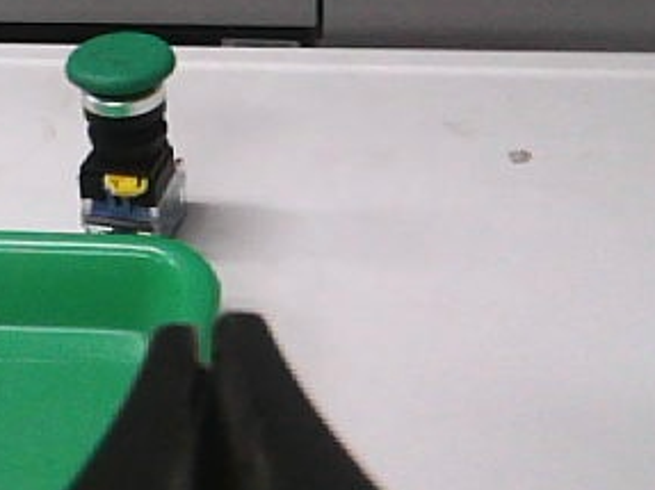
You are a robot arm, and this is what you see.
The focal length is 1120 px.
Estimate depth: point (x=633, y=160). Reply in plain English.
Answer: Approximately 46.8 cm.
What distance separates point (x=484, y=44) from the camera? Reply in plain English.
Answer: Depth: 55.2 cm.
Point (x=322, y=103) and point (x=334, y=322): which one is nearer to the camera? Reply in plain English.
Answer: It looks like point (x=334, y=322) is nearer.
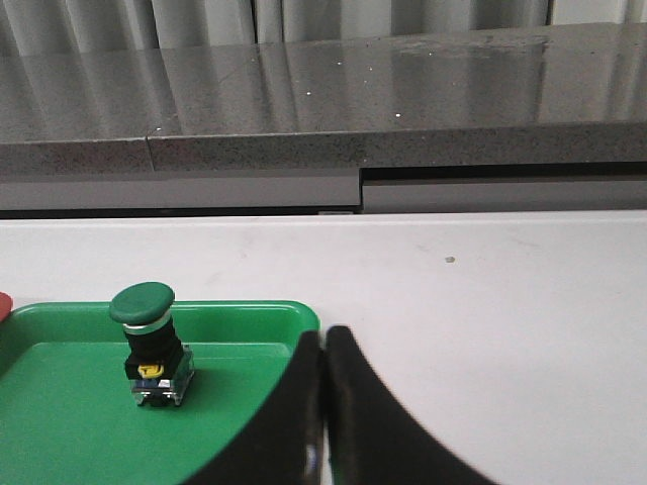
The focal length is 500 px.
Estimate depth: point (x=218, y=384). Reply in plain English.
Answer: Approximately 34.5 cm.
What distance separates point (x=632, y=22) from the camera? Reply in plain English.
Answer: Depth: 94.6 cm.
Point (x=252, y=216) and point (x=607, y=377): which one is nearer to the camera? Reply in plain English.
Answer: It looks like point (x=607, y=377) is nearer.
